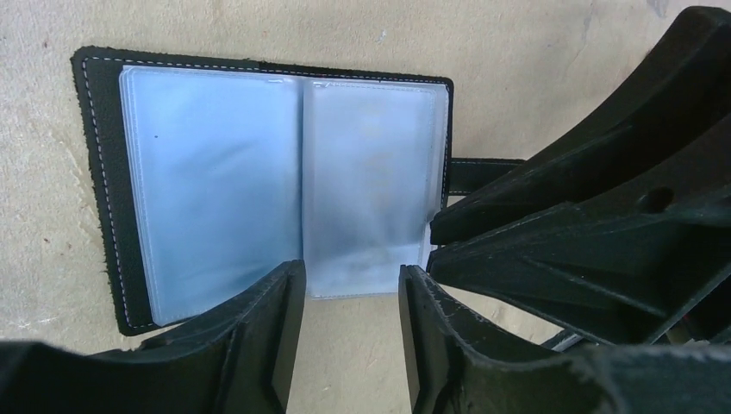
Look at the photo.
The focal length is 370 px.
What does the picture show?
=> An open black card holder with clear plastic sleeves lies on a beige surface, with black gripper parts in front of it.
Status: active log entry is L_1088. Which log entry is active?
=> The active log entry is L_1088.
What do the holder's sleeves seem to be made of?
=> They seem to be made of clear, flexible plastic.
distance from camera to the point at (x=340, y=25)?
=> The distance from the camera to the point at (x=340, y=25) is 6.4 inches.
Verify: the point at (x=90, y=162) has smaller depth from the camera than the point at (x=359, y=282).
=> Yes.
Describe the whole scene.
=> A black, stitched holder lies open on a beige, slightly marked surface, showing its clear sleeves. A black strap or tab sticks out from its right side. Dark gripper fingers come in from the bottom and right of the view.
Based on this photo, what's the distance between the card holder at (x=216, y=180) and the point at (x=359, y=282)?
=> The segment joining the card holder at (x=216, y=180) and the point at (x=359, y=282) has a length of 3.0 inches.
